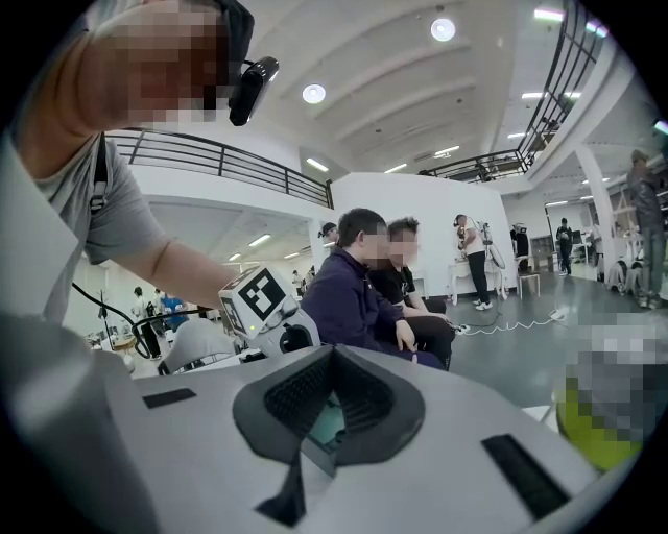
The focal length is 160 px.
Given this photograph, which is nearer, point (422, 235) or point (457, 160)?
point (422, 235)

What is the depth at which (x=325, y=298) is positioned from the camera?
0.55 m

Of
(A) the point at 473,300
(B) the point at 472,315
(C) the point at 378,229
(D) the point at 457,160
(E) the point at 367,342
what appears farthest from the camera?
(D) the point at 457,160

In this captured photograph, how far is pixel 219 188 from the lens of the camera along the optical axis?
79.45 inches

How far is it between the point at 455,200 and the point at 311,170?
450.8 cm

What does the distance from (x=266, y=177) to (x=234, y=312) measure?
146.66 inches

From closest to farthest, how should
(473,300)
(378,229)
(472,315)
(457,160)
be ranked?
1. (378,229)
2. (472,315)
3. (473,300)
4. (457,160)

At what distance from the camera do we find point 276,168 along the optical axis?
318.1 cm

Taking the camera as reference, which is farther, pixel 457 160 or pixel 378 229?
pixel 457 160

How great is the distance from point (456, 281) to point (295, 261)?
5968 millimetres

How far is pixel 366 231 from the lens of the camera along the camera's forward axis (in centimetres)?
65.3

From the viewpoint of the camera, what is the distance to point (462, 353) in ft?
3.71

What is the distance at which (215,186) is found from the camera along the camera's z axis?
1.96 metres

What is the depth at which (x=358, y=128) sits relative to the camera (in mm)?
4660

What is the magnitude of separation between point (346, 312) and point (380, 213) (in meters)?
3.47

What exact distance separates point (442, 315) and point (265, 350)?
1.20 m

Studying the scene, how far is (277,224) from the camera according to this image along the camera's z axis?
13.076 feet

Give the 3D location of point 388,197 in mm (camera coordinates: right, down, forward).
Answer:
(1238, -1635, 3380)

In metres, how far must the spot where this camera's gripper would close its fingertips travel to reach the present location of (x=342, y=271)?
0.50

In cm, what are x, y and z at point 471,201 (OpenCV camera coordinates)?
(269.5, -131.6, 242.2)

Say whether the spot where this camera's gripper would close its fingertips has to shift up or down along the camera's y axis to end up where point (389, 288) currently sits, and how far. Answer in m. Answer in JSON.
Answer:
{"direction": "down", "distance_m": 0.076}

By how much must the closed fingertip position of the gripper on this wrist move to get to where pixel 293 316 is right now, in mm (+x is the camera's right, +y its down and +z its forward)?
(-63, 28, 147)

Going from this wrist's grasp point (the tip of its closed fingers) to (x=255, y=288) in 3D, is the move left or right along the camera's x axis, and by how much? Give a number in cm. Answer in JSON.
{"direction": "left", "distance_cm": 9.7}

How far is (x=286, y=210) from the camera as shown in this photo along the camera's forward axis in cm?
305.4

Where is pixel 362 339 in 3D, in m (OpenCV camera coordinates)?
(0.094, 0.246, 0.511)

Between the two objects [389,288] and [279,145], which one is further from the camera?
[279,145]

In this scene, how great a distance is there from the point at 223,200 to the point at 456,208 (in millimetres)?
4225
